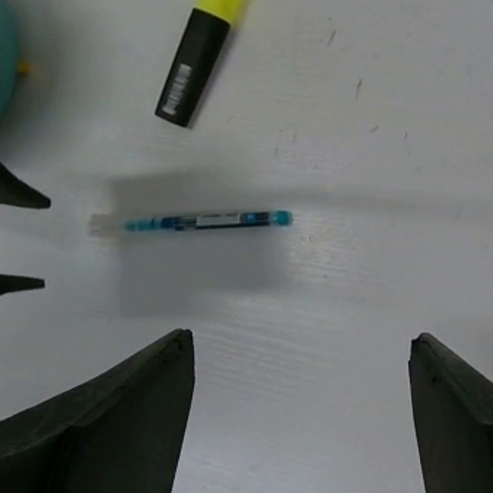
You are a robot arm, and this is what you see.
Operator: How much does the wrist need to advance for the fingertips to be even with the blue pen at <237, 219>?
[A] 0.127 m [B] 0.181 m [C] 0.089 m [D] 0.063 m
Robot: B
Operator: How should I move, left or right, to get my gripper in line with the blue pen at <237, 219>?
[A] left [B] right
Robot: A
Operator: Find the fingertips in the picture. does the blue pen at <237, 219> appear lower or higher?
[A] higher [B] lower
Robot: A
